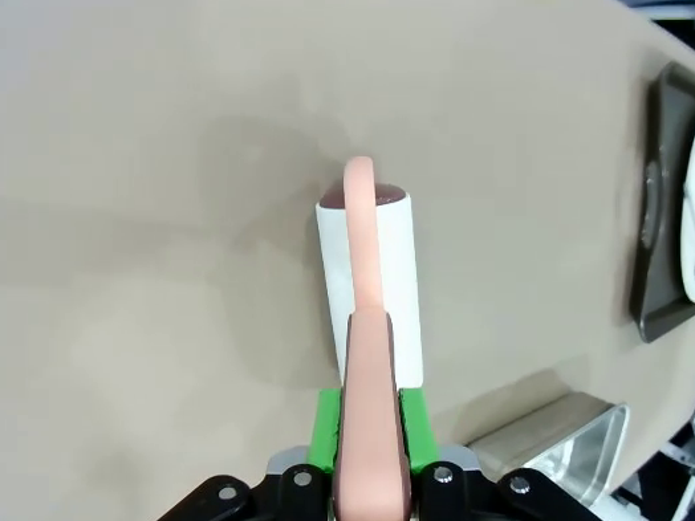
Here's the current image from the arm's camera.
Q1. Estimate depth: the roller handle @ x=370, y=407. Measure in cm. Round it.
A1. 13

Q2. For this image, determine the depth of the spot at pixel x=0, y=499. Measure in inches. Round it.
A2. 7

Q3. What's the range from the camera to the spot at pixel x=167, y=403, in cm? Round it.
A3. 22

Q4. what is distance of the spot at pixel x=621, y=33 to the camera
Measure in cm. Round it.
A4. 34

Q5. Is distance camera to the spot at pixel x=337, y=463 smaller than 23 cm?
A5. yes

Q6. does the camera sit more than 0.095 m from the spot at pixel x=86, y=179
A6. yes

